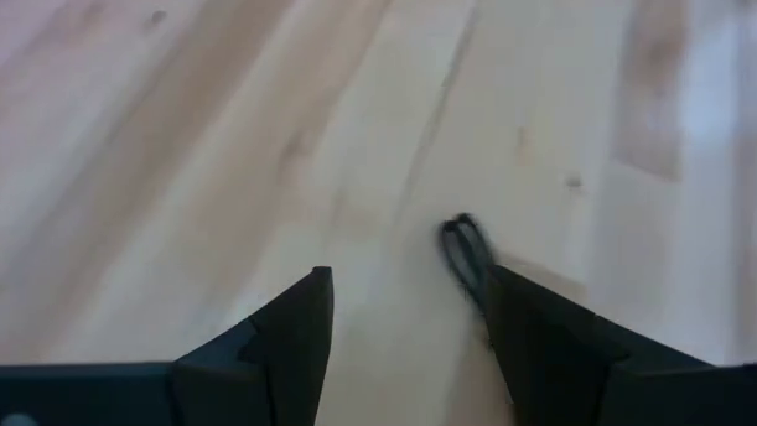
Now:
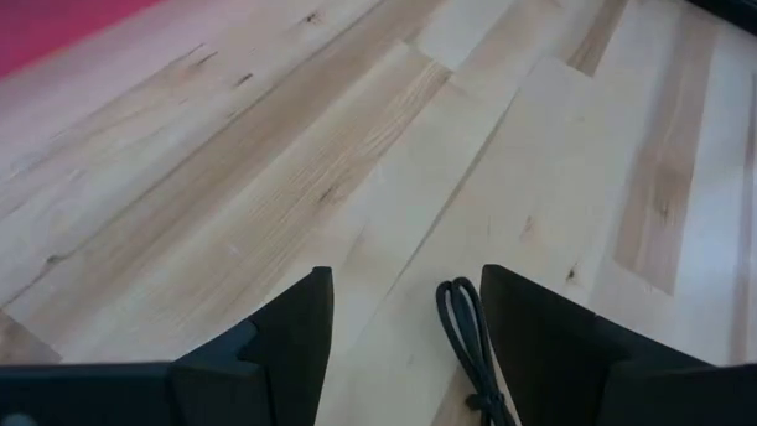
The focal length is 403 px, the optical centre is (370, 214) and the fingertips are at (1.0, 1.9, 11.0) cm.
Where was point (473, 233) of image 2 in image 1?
[465, 159]
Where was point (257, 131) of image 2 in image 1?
[190, 84]
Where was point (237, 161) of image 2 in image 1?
[177, 126]
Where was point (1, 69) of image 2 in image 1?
out of view
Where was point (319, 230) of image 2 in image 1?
[293, 192]
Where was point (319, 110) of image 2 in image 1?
[258, 45]
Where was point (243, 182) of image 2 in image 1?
[191, 151]
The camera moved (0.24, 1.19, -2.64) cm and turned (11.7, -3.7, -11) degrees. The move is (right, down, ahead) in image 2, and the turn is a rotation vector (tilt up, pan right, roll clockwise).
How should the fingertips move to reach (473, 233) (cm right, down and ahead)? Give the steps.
In image 1: (465, 159)
Lens distortion: small
Corrected for the turn = (465, 159) rotated by (-11.7, 3.7, 11) degrees = (494, 263)
Shift in y = 263 - 233 = 30 px
Pixels from centre = 263 - 214 = 49 px
Depth = (focal length * move down - pixels from centre * move ahead) / shift = (403 * 1.19 - 49 * (-2.64)) / 30 = (479.57 - (-129.36)) / 30 = 608.93 / 30 = 20.3 cm
Right of the camera = (x - centre x) * depth / focal length = (473 - 370) * 20.3 / 403 = 5.2 cm
Down from the camera = (y - centre y) * depth / focal length = (233 - 214) * 20.3 / 403 = 1.0 cm
Offset = (right, down, depth) - fingertips = (5.2, 1.0, 20.3) - (1.0, 1.9, 11.0) = (4.2, -0.9, 9.3) cm
Between the fingers? no
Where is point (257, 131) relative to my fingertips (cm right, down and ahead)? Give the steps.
In image 1: (190, 84)
Lens distortion: small
Corrected for the turn = (190, 84) rotated by (-11.7, 3.7, 11) degrees = (247, 145)
Shift in y = 145 - 131 = 14 px
Pixels from centre = 145 - 214 = -69 px
Depth = (focal length * move down - pixels from centre * move ahead) / shift = (403 * 1.19 - (-69) * (-2.64)) / 14 = (479.57 - 182.16) / 14 = 297.41 / 14 = 21.2 cm
Right of the camera = (x - centre x) * depth / focal length = (257 - 370) * 21.2 / 403 = -5.9 cm
Down from the camera = (y - centre y) * depth / focal length = (131 - 214) * 21.2 / 403 = -4.4 cm
Offset = (right, down, depth) - fingertips = (-5.9, -4.4, 21.2) - (1.0, 1.9, 11.0) = (-6.9, -6.3, 10.2) cm
Between the fingers? no
